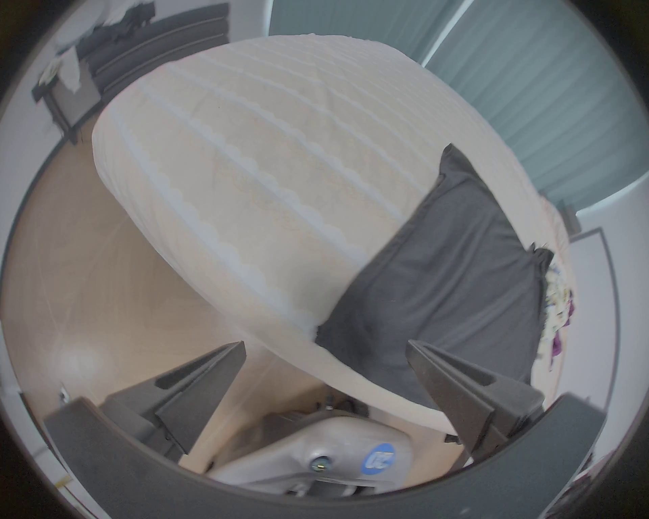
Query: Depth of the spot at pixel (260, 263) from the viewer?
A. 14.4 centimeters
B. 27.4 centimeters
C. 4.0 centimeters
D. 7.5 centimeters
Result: A
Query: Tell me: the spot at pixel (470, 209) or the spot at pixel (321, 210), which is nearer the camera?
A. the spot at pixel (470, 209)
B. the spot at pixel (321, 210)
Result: B
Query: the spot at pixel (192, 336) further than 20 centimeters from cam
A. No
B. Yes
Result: B
